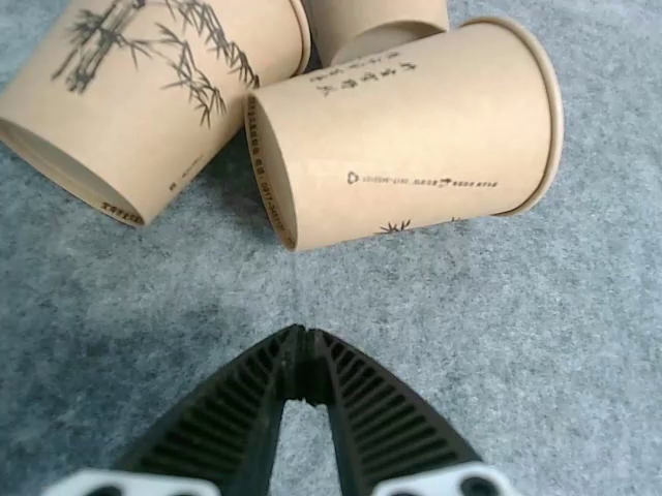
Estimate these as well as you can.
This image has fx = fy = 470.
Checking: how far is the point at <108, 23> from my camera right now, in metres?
0.131 metres
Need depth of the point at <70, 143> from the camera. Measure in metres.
0.126 metres
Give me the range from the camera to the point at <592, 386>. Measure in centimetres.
18.5 centimetres
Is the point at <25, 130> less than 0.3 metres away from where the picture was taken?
yes
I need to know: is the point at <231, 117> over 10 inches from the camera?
no
